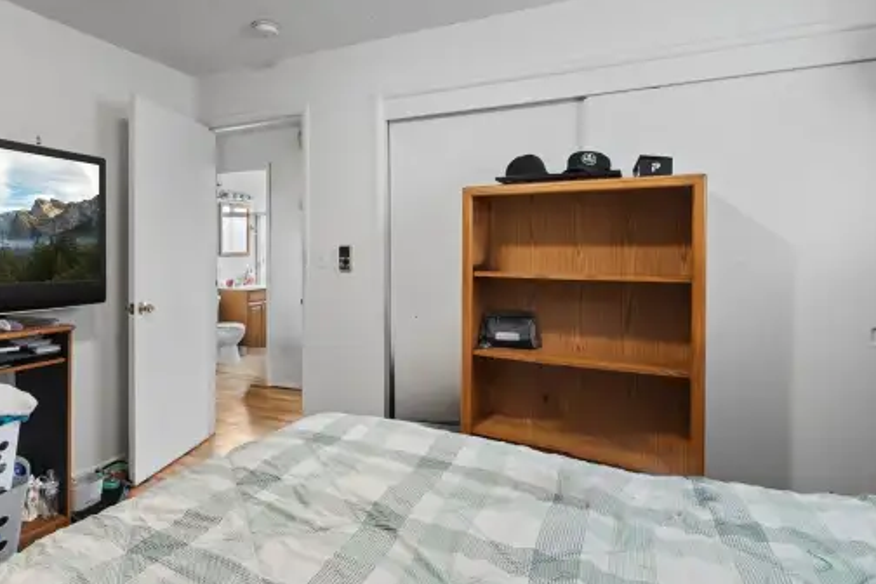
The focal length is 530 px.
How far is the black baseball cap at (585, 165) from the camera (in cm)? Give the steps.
Opposite edges: (550, 175), (621, 173)
Real span: about 27.3 cm
Span in the image = sqrt((621 - 550)^2 + (175 - 173)^2) = 71 px
Distance from the camera = focal length * real span / span in the image = 530 * 27.3 / 71 = 203.8 cm
